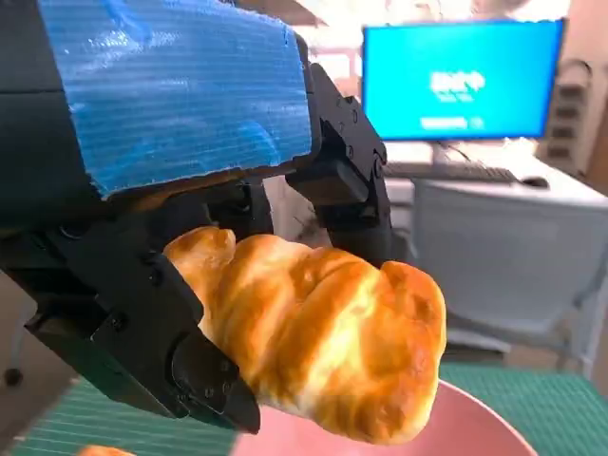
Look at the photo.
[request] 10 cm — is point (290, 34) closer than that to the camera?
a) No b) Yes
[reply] b
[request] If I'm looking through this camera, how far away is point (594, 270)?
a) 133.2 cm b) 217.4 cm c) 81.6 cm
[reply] c
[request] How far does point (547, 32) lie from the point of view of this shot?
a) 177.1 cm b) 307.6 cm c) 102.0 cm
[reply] c
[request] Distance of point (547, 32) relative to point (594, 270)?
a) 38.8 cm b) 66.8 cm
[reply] b
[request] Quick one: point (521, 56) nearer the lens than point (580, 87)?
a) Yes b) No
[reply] a
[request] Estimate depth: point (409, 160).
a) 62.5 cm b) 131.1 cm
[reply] b
